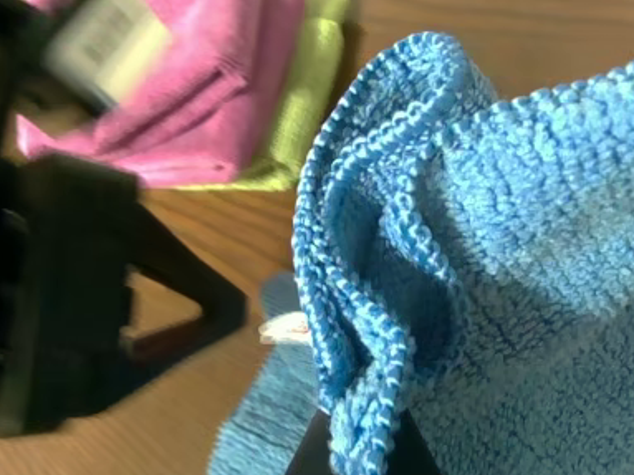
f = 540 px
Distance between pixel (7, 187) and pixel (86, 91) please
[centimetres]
3.6 centimetres
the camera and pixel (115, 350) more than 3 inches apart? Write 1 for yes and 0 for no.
1
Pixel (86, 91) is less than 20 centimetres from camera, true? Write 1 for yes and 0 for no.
1
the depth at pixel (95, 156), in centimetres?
32.1 centimetres
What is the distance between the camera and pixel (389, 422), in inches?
2.9 inches
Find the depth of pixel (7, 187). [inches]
5.5 inches
